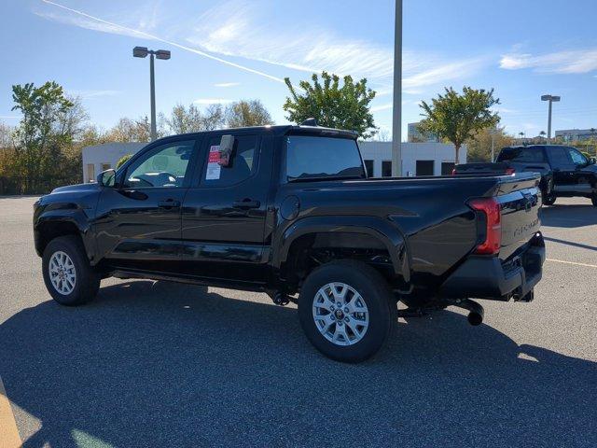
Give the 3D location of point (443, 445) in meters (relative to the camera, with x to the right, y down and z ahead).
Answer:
(0.80, 1.23, 2.92)

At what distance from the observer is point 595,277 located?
6.98 metres

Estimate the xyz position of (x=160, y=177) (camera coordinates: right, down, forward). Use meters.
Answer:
(-1.39, -0.47, 5.35)

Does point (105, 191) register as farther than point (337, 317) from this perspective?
Yes

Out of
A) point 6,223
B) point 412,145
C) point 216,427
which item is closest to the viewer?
point 216,427

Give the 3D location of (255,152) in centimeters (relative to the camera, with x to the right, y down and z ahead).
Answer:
(-39, -64, 474)

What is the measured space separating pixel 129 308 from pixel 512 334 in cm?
397

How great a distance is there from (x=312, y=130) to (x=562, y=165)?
13017 millimetres

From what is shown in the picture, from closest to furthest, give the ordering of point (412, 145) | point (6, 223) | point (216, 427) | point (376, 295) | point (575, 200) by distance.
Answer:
point (216, 427) → point (376, 295) → point (6, 223) → point (575, 200) → point (412, 145)

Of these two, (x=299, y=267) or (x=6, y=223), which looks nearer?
(x=299, y=267)

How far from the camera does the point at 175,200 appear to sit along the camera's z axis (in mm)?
5055

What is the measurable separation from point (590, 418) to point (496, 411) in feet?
1.76

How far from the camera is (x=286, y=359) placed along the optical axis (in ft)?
14.0

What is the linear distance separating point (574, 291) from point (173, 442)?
516 cm

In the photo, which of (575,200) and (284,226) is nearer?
(284,226)

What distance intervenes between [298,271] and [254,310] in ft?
4.47

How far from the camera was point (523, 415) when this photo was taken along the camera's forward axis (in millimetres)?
3244

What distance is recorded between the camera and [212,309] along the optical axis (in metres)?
5.80

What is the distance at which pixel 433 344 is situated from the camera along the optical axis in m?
4.59

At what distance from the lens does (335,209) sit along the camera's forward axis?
408 centimetres

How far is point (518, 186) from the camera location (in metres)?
4.06

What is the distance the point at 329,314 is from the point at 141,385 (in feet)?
4.92

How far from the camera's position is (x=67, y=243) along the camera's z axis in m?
5.85
